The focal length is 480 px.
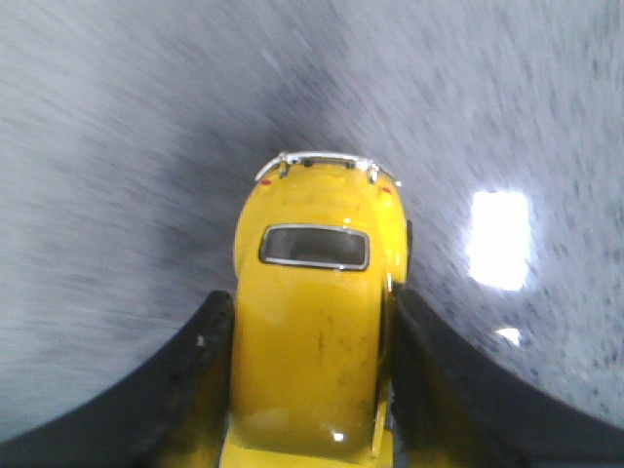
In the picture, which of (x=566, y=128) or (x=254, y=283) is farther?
(x=566, y=128)

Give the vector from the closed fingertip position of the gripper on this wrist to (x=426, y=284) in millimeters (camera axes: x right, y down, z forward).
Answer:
(37, -10, 39)

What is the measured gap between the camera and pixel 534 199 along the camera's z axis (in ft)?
0.49

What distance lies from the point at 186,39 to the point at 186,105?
22 millimetres

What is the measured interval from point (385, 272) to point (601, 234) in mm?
82

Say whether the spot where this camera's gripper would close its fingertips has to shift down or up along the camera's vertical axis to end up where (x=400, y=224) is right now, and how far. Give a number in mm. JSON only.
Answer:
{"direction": "up", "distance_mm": 30}

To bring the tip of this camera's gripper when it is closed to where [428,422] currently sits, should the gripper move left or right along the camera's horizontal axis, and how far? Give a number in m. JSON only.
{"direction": "right", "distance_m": 0.021}

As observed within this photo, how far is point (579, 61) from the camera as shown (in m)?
0.15

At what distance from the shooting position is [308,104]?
0.517 feet

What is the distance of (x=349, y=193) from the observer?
11.4 cm

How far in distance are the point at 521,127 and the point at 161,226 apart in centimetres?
12.2

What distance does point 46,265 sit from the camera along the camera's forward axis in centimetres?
17.2

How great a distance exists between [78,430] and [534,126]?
0.14 meters

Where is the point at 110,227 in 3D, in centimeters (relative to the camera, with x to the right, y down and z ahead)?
(-7.0, 0.5, 16.8)

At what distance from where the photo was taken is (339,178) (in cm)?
11.8

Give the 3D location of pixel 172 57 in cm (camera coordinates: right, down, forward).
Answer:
(-4.7, -5.3, 16.2)

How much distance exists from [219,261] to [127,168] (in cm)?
4.5

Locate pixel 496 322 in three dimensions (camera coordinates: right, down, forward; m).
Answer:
(0.058, 0.034, 0.154)

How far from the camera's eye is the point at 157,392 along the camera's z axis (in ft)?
0.23

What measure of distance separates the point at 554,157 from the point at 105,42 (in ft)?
0.49

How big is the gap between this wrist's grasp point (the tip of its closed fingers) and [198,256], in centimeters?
6.5

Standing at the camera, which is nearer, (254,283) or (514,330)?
(254,283)

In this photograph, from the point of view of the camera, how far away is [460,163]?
0.501 ft

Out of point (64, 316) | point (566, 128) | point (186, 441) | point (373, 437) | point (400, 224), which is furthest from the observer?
point (64, 316)

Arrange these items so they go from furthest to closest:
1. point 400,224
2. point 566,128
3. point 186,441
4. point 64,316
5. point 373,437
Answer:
point 64,316 > point 566,128 > point 400,224 > point 373,437 > point 186,441

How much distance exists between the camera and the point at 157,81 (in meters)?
0.16

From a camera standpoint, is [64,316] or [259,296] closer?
[259,296]
